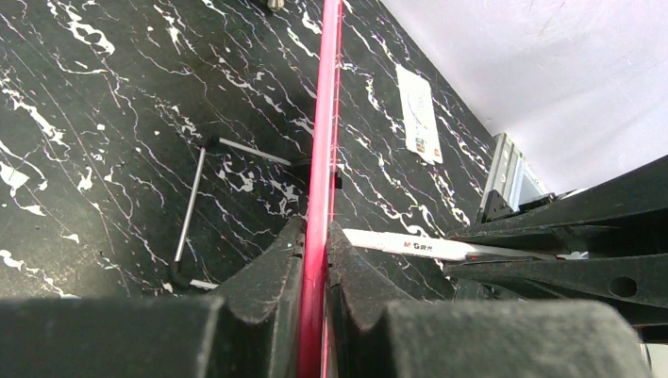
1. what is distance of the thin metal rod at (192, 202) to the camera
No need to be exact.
38 cm
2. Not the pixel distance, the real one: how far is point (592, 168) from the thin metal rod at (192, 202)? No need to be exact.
82 cm
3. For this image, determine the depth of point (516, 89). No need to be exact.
81 cm
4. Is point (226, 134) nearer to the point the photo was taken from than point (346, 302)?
No
